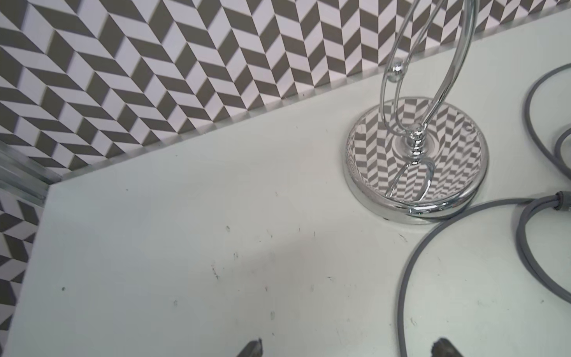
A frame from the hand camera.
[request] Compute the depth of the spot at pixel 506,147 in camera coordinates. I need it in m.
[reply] Approximately 0.243 m
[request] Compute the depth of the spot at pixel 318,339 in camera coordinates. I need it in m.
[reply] Approximately 0.206 m
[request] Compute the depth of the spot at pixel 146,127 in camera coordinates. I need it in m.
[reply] Approximately 0.389 m
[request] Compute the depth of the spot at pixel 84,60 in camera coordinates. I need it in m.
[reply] Approximately 0.321 m
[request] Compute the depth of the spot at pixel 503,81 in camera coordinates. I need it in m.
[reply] Approximately 0.291 m
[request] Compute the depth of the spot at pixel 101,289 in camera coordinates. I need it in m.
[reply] Approximately 0.296 m
